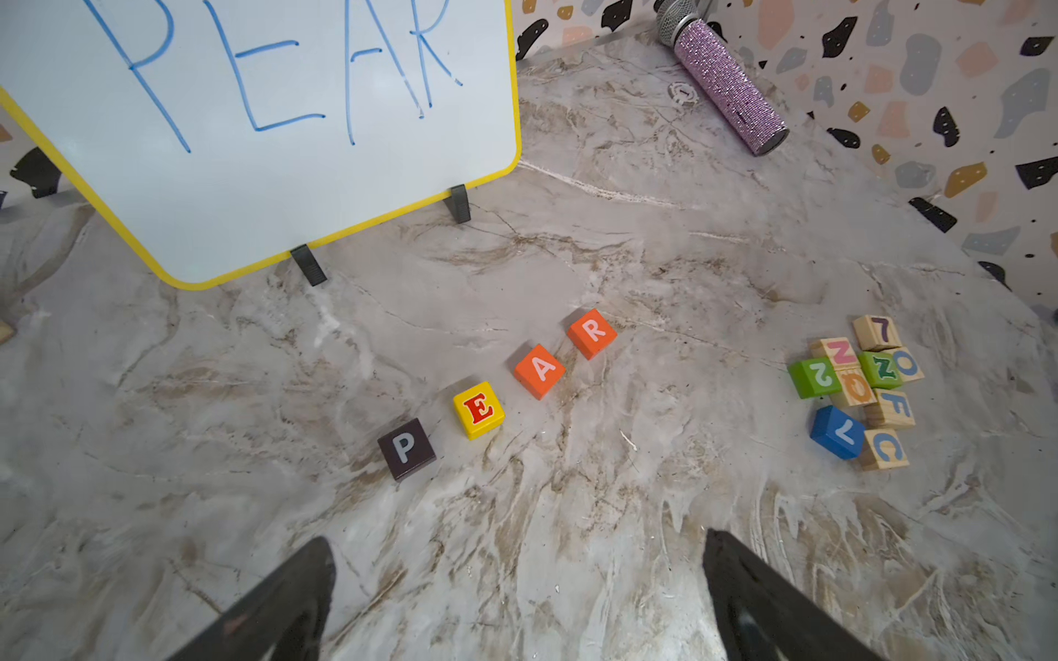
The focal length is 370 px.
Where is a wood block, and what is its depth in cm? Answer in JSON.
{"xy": [538, 373], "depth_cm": 28.7}
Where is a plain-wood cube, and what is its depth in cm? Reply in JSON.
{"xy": [883, 455], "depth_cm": 30.0}
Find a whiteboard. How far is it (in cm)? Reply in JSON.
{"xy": [248, 127], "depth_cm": 23.9}
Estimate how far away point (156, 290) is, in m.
0.285
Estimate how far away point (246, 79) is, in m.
0.226
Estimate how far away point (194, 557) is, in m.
0.225
